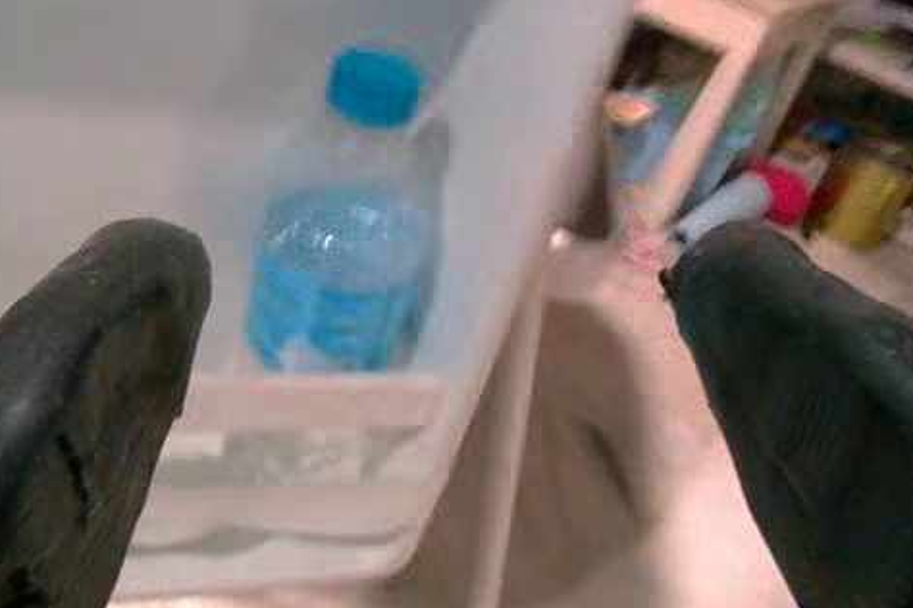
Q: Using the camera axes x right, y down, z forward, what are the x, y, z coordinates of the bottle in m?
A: (-0.012, 0.006, 0.239)
